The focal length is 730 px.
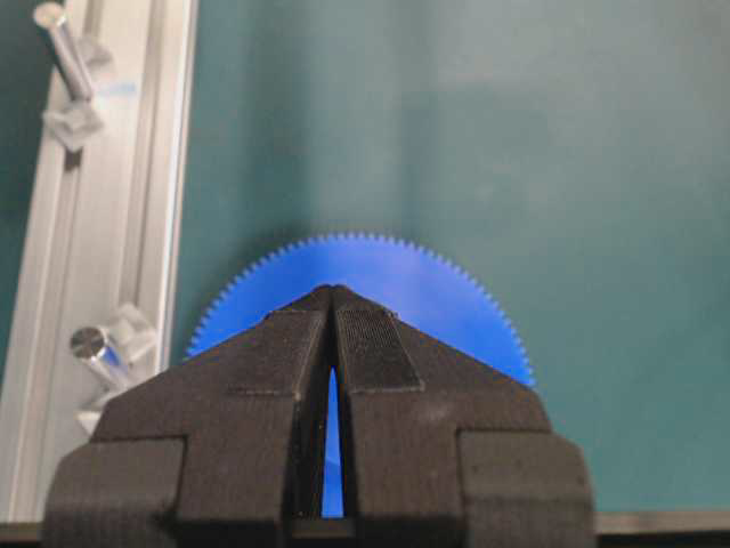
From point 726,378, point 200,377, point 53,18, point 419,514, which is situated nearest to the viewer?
point 419,514

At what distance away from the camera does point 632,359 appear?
34.9cm

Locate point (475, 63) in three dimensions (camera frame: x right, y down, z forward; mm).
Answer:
(69, -115, 404)

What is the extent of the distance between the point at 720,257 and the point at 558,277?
0.294 feet

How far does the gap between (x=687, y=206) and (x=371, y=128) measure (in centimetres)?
17.2

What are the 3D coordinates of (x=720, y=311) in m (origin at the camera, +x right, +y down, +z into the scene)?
(0.185, 0.021, 0.363)

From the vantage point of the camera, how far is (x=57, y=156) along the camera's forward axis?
32.8 cm

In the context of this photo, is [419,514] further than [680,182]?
No

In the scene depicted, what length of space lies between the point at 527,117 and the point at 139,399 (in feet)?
1.103

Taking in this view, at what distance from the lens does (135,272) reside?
312 mm

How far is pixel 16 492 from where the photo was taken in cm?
28.0

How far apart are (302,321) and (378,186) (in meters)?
0.239

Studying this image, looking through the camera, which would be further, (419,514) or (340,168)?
(340,168)

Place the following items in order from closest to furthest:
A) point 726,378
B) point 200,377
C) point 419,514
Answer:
point 419,514 → point 200,377 → point 726,378

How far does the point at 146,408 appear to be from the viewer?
9.5 cm

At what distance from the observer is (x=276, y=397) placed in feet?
0.324

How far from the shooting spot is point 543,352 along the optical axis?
0.346m

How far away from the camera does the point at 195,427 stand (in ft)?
0.300

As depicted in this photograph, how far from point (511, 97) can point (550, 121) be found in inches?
0.98

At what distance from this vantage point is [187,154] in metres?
0.363

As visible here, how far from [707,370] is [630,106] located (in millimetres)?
151

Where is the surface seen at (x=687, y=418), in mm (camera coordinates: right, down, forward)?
(158, 70, 340)

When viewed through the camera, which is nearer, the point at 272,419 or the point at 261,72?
the point at 272,419
